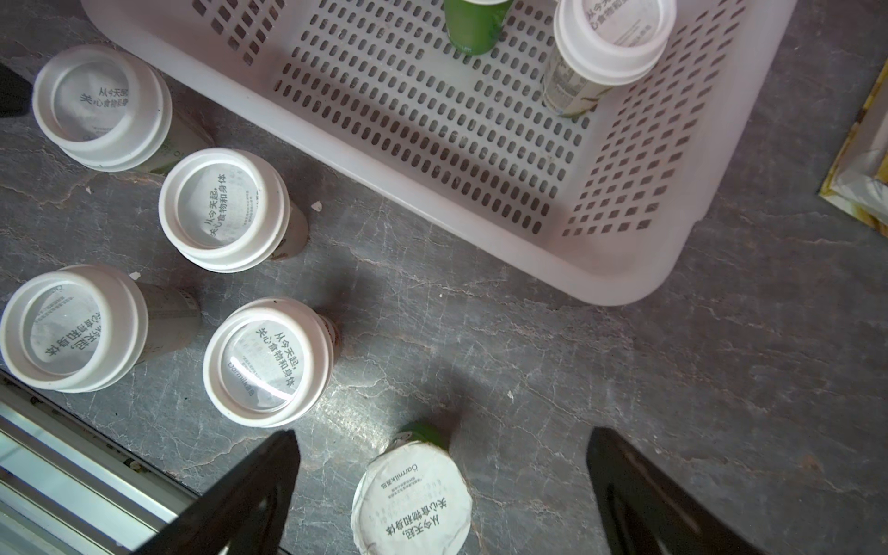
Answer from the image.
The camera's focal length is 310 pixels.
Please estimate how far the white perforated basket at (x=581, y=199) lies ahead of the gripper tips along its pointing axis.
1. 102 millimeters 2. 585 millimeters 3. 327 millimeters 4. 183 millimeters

4

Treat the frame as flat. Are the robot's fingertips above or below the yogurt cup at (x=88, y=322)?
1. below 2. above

1

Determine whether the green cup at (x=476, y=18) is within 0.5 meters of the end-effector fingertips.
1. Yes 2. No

1

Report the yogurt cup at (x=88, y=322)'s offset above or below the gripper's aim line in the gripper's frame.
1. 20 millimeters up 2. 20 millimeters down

2

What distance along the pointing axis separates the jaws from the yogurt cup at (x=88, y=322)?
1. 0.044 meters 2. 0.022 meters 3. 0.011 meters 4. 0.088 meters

4

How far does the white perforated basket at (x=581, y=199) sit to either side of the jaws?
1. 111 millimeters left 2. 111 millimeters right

2

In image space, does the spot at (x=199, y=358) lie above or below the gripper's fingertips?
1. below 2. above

2

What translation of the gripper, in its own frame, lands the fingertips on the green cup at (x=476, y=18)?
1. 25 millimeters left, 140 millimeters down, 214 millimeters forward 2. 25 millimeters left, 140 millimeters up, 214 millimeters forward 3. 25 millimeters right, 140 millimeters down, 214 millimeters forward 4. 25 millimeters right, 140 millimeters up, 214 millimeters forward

4

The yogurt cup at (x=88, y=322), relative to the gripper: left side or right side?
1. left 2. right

1

